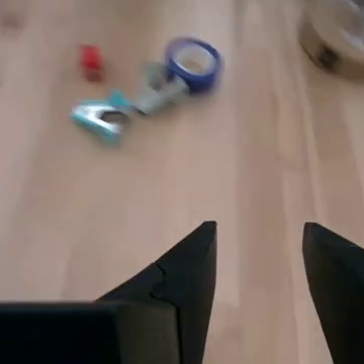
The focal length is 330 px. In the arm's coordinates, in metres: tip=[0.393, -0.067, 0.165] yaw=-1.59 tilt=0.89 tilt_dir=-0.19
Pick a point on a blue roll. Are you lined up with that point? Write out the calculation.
Blue roll: pixel (191, 61)
Spot straight below the gripper: (199, 312)
Offset right in the image ≈ -0.025 m
Offset up in the image ≈ 0.252 m
Image right, in the arm's axes = (cos(yaw), sin(yaw)) = (cos(-1.59), sin(-1.59)) = (-0.019, -1.000)
Image up, in the arm's axes = (-sin(yaw), cos(yaw)) = (1.000, -0.019)
Move = offset right * image right + offset up * image up = -0.025 * (-0.019, -1.000) + 0.252 * (1.000, -0.019) = (0.252, 0.020) m
Target = tip + move = (0.393, -0.067) + (0.252, 0.020) = (0.645, -0.047) m
Distance to move = sqrt(0.252^2 + 0.020^2) = 0.253 m
Lined up (within 0.02 m)? 0.253 >= 0.02, so no
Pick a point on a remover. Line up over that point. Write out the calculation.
Remover: pixel (107, 113)
Spot straight below the gripper: (199, 312)
Offset right in the image ≈ -0.099 m
Offset up in the image ≈ 0.171 m
Image right, in the arm's axes = (cos(yaw), sin(yaw)) = (cos(-1.59), sin(-1.59)) = (-0.019, -1.000)
Image up, in the arm's axes = (-sin(yaw), cos(yaw)) = (1.000, -0.019)
Move = offset right * image right + offset up * image up = -0.099 * (-0.019, -1.000) + 0.171 * (1.000, -0.019) = (0.173, 0.096) m
Target = tip + move = (0.393, -0.067) + (0.173, 0.096) = (0.566, 0.029) m
Distance to move = sqrt(0.173^2 + 0.096^2) = 0.198 m
Lined up already (within 0.02 m)? 0.198 >= 0.02, so no
